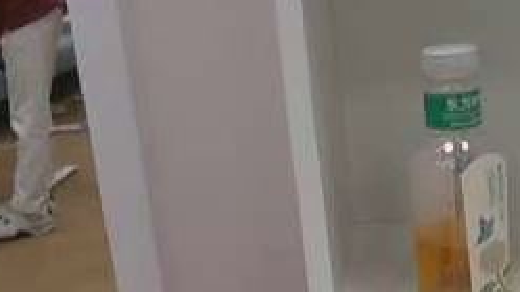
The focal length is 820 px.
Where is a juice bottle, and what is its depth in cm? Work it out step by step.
Position in the image: (462, 190)
Endpoints: (412, 185), (506, 183)
Span in pixels = sqrt((506 - 412)^2 + (185 - 183)^2) = 94 px
Real span ≈ 6.6 cm
Depth = focal length * real span / span in pixels = 820 * 6.6 / 94 = 57.6 cm
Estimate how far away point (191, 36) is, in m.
0.82
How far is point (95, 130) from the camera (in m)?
0.85
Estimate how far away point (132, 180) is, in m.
0.86
